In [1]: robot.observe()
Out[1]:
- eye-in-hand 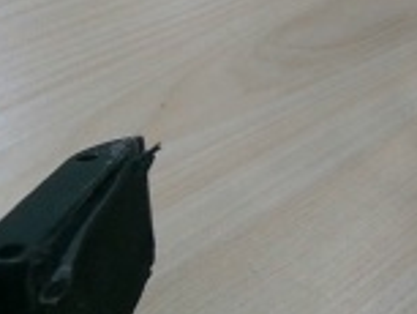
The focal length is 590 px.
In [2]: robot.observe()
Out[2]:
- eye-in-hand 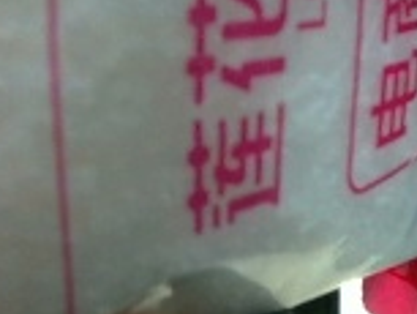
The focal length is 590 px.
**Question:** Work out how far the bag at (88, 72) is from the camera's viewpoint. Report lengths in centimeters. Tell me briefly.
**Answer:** About 5.3 cm.

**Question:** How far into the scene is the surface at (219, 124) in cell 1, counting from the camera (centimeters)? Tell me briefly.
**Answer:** I'd say 21.8 cm.

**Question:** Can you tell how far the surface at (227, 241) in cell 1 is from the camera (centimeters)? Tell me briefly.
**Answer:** 18.0 cm or so.

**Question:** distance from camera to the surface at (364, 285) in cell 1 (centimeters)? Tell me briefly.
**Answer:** Roughly 16.4 cm from the viewpoint.

